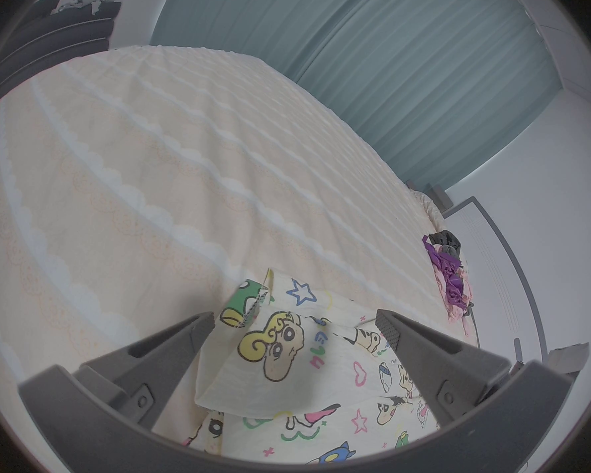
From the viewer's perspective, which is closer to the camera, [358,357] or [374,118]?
[358,357]

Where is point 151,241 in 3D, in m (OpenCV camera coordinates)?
(-0.100, 0.005, 0.098)

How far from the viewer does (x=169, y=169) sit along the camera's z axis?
0.131m

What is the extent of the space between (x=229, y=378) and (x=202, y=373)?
16mm

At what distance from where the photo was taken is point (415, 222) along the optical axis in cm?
67.3

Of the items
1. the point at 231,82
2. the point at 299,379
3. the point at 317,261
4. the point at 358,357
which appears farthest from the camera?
the point at 231,82

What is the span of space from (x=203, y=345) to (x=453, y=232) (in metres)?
1.762

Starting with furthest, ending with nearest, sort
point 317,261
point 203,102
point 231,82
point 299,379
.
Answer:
point 231,82 > point 203,102 > point 317,261 > point 299,379

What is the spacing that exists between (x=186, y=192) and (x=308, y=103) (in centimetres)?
74.4

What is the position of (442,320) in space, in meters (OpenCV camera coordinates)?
(0.423, 0.248, 0.376)

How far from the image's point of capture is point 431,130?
3.419 feet

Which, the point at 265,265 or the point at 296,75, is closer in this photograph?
the point at 265,265

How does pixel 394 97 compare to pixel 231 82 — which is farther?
pixel 394 97

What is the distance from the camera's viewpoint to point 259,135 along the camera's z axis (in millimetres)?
251

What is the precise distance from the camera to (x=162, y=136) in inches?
5.49

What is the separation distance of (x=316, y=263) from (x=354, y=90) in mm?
1420

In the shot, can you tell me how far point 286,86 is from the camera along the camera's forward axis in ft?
1.964

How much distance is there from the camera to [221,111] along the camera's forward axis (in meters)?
0.225

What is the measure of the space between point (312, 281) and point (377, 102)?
147.6 cm

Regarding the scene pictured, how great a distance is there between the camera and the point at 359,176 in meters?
0.469

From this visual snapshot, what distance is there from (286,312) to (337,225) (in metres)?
0.161

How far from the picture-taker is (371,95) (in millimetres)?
986

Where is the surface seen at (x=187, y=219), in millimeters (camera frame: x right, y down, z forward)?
(-85, -13, 122)
